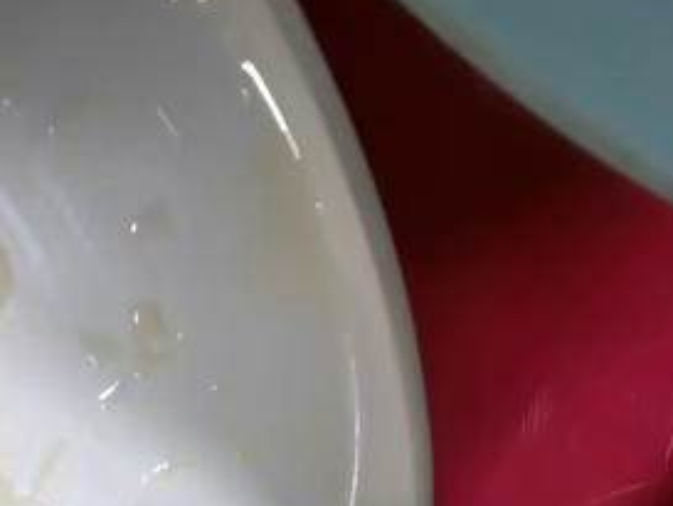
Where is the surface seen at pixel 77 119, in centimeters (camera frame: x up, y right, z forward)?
(1.5, -2.9, 9.2)

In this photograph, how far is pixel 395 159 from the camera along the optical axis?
0.287ft

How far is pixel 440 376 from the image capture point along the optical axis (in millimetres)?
96

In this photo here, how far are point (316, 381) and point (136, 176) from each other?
0.102 feet

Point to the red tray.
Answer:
(592, 354)

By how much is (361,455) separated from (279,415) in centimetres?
1.1

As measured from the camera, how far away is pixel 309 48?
0.272ft

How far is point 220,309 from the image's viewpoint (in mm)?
95

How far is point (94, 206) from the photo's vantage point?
9.5cm

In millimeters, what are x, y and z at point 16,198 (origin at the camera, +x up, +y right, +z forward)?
(6, -38, 98)

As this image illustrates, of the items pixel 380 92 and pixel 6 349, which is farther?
pixel 6 349

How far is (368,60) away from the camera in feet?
0.278

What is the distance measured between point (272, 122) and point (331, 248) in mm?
15

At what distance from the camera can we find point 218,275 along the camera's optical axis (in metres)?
0.094

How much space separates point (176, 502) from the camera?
10.5 centimetres
